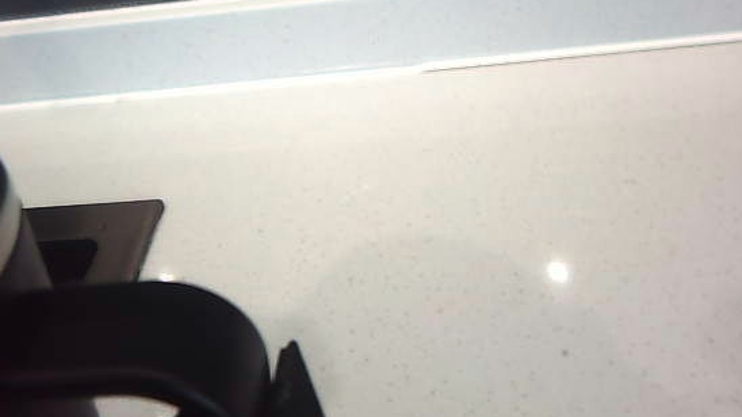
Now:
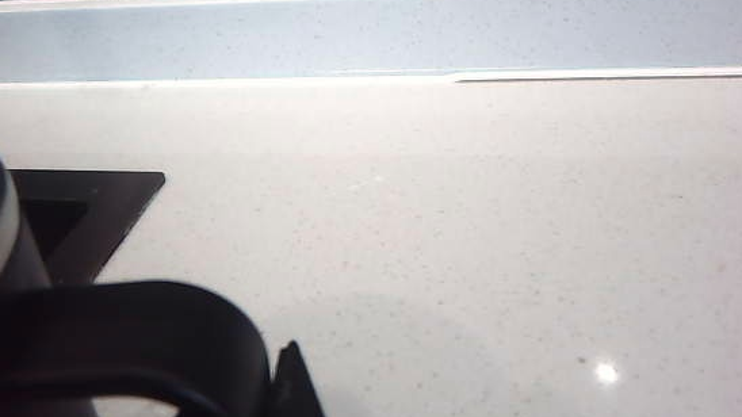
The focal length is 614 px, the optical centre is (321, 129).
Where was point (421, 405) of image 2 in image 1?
[438, 411]
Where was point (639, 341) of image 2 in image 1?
[610, 329]
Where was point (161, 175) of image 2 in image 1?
[160, 202]
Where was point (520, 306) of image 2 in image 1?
[508, 306]
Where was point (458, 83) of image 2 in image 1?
[425, 73]
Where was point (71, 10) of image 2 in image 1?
[33, 32]
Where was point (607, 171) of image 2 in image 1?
[567, 160]
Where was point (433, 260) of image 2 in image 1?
[428, 268]
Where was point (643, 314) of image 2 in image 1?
[611, 303]
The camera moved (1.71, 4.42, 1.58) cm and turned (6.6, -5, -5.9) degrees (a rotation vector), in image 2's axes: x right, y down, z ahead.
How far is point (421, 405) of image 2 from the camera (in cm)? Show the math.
In image 1: (438, 411)
Lens distortion: small
Corrected for the turn = (438, 411) rotated by (-6.6, 5, 5.9) degrees = (468, 523)
Shift in y = 523 - 405 = 118 px
Pixels from centre = 523 - 129 = 394 px
Depth = (focal length * move down - pixels from centre * move ahead) / shift = (614 * 4.42 - 394 * 1.58) / 118 = (2713.88 - 622.52) / 118 = 2091.36 / 118 = 17.7 cm
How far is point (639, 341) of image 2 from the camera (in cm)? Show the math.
In image 1: (610, 329)
Lens distortion: small
Corrected for the turn = (610, 329) rotated by (-6.6, 5, 5.9) degrees = (667, 457)
Shift in y = 457 - 341 = 116 px
Pixels from centre = 457 - 129 = 328 px
Depth = (focal length * move down - pixels from centre * move ahead) / shift = (614 * 4.42 - 328 * 1.58) / 116 = (2713.88 - 518.24) / 116 = 2195.64 / 116 = 18.9 cm
